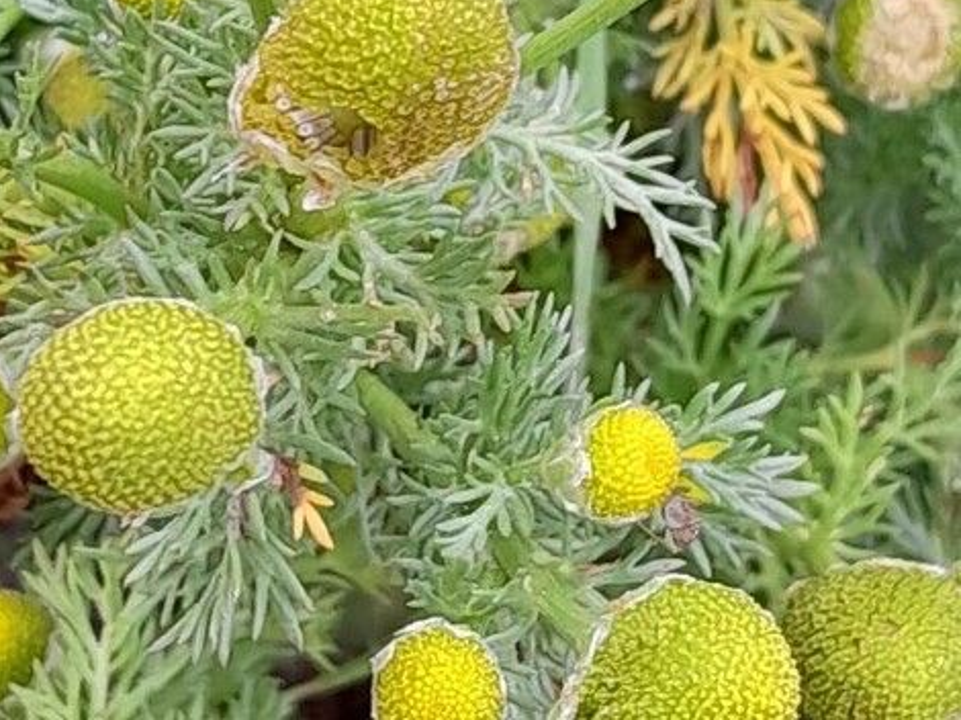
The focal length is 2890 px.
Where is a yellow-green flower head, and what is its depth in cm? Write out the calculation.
Pixel: (379, 70)
Endpoints: (242, 138), (504, 7)
Span in the image = sqrt((504 - 242)^2 + (138 - 7)^2) = 293 px
Actual span: about 1.1 cm
Distance from the camera = focal length * actual span / span in the image = 2890 * 1.1 / 293 = 10.8 cm
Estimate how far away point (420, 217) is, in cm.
13.0
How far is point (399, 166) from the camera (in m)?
0.111
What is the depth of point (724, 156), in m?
0.159
